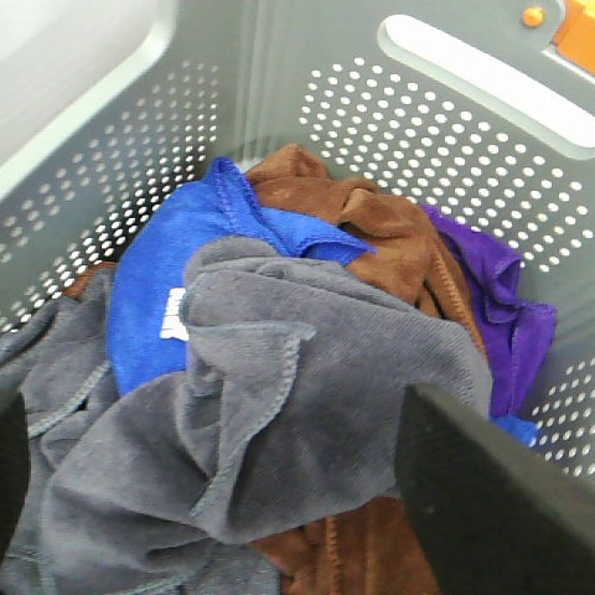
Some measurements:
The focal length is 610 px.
Prompt: Which vertical edge of the picture, right or left, is nearest to the blue towel located at column 153, row 274?
Response: Left.

Prompt: Sharing only one half of the picture, right or left, which half would mostly leave out the purple towel located at column 492, row 285?
Response: Left.

